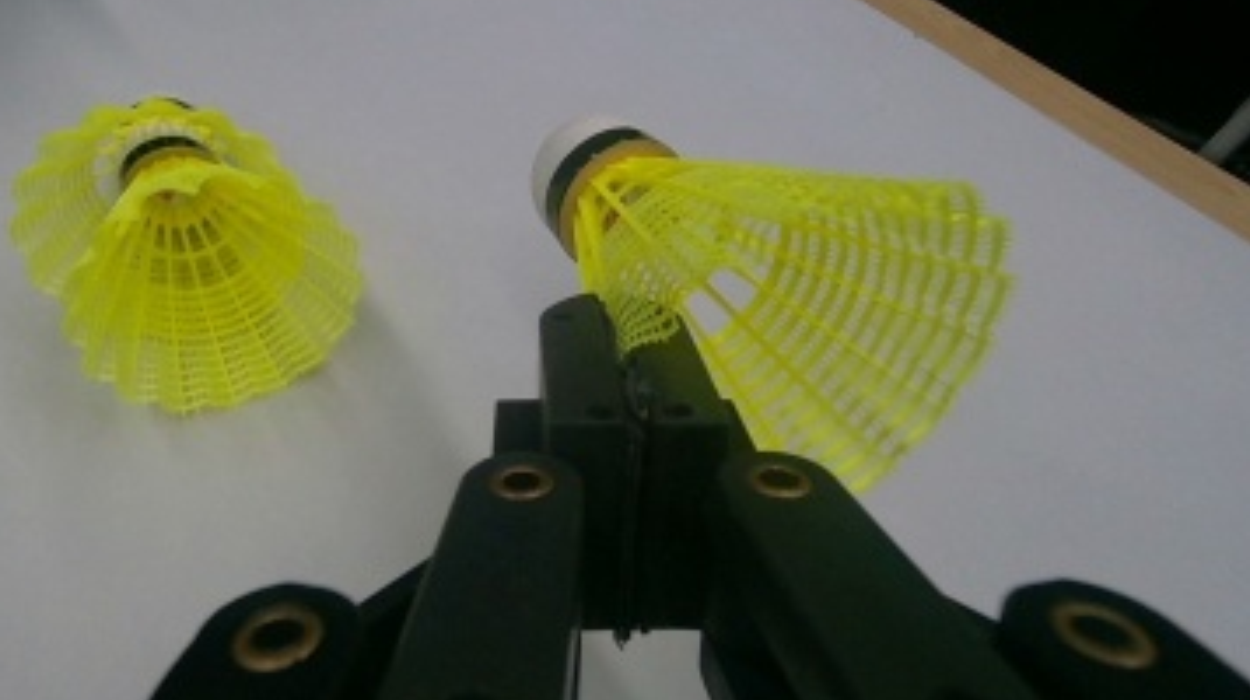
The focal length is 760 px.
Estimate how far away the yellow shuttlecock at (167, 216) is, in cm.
20.3
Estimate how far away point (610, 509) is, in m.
0.078
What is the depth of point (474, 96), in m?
0.296
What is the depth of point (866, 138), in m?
0.316
